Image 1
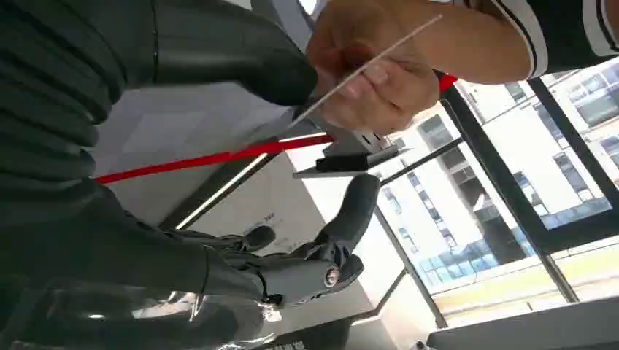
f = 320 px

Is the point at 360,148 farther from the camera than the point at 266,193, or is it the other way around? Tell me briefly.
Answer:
The point at 266,193, by depth.
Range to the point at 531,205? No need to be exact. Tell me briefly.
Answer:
Approximately 10 feet.
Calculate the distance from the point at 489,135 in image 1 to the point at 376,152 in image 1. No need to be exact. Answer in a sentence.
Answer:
The distance is about 8 feet.
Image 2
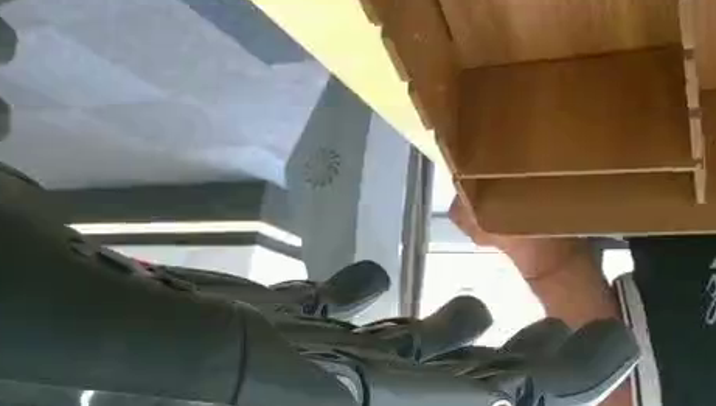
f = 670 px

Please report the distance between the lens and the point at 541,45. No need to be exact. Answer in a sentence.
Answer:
The point at 541,45 sits about 1 foot away.
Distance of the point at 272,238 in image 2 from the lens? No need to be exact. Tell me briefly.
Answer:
Depth: 11 feet.
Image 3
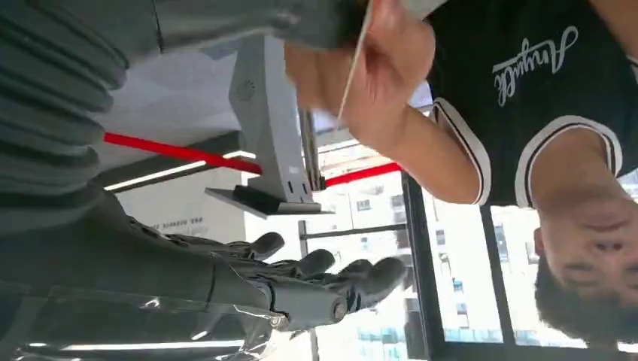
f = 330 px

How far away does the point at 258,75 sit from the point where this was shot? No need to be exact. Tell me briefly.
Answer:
Depth: 4 feet.
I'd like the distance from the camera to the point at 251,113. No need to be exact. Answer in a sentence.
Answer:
The point at 251,113 sits about 4 feet away.
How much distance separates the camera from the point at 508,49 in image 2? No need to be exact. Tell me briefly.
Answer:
1 foot from the camera.
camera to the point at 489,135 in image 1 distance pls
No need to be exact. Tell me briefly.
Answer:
Close to 10 feet.
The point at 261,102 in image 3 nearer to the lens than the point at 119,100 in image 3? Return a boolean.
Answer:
true
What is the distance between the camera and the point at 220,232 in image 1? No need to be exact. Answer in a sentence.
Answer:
It's roughly 12 feet from the lens.
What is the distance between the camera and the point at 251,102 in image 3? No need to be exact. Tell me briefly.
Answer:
Maybe 4 feet.
